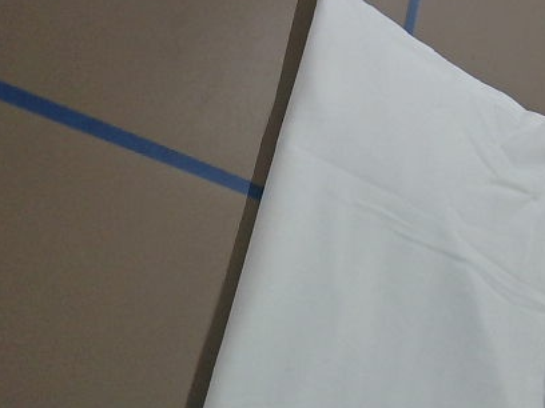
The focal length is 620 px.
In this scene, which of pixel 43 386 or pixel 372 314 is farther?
pixel 372 314

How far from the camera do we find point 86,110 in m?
0.350

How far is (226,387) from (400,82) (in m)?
0.257

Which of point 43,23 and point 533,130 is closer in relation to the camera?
point 43,23

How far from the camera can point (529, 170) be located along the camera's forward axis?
1.763ft

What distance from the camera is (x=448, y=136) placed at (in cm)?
49.0

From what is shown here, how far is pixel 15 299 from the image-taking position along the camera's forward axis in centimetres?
32.3

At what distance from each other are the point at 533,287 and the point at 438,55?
0.700 feet

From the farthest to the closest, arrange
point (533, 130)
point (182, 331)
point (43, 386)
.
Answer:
point (533, 130) → point (182, 331) → point (43, 386)

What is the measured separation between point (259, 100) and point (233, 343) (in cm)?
15.4

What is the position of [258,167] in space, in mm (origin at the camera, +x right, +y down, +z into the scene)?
(-9, -24, 401)

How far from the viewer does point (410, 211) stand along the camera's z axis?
459mm

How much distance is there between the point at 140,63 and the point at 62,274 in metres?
0.128

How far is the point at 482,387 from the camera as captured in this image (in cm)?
47.5

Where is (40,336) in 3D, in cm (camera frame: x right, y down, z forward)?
(-11.7, 6.7, 32.7)

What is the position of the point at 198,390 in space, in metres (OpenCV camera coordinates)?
(-0.042, 0.106, 0.366)

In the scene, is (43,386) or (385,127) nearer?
(43,386)

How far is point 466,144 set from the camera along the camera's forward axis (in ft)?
1.640

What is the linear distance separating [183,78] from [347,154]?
0.417 ft

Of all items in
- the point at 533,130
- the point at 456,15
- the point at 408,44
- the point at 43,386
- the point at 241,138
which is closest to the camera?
the point at 43,386

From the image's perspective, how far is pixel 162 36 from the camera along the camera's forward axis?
377 mm

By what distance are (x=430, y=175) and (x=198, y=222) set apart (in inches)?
7.72

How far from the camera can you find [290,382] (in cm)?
39.4
